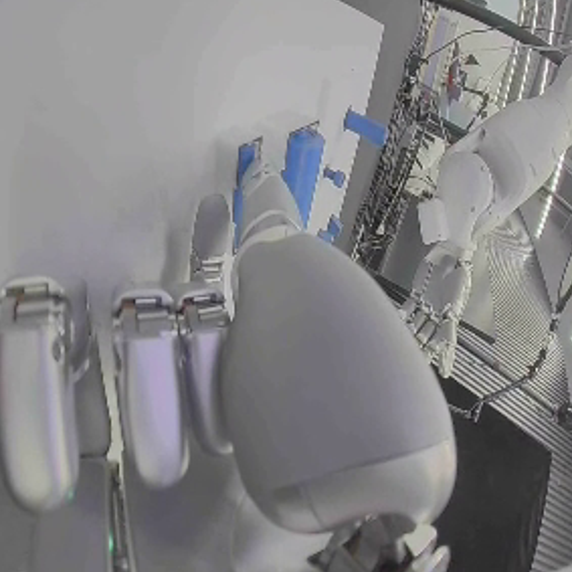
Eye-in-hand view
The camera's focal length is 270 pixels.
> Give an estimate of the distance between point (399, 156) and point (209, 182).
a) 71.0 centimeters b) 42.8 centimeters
a
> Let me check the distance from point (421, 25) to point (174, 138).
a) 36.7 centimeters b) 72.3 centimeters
b
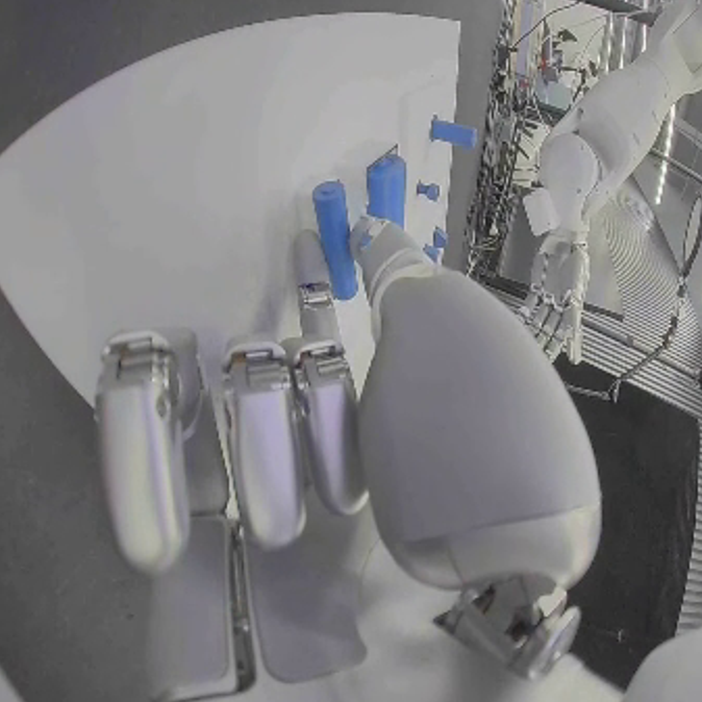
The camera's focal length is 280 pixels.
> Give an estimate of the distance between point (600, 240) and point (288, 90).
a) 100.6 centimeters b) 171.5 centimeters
a
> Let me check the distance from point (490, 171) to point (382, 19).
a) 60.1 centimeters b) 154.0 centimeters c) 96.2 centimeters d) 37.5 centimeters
a
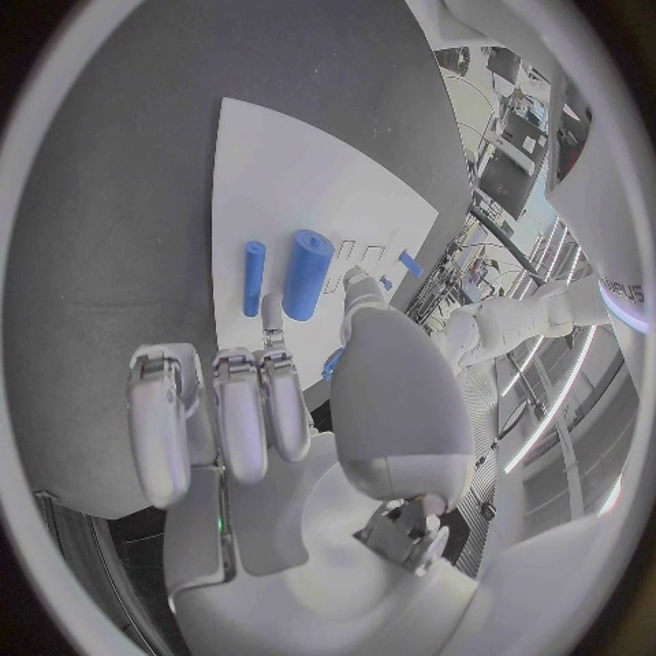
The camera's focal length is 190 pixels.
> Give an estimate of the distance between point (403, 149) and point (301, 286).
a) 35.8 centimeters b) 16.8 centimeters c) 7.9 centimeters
b
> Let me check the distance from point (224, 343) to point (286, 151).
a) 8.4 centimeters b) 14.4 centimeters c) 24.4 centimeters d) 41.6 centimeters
b
